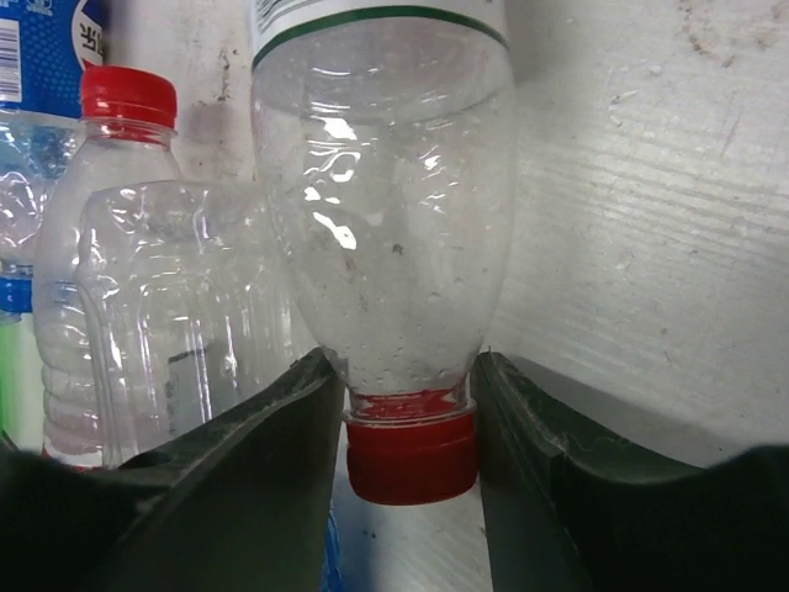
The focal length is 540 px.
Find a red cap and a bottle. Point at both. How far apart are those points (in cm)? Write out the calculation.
Red cap: at (126, 93), depth ≈ 18.8 cm
Bottle: at (384, 101), depth ≈ 11.4 cm
Gap across the image ≈ 10.1 cm
Depth gap = 18.8 - 11.4 = 7.4 cm
Total distance = sqrt(gap across the image^2 + depth gap^2) = sqrt(10.1^2 + 7.4^2) = 12.5 cm
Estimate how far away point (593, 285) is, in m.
0.138
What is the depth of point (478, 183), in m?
0.123
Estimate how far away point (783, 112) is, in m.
0.114
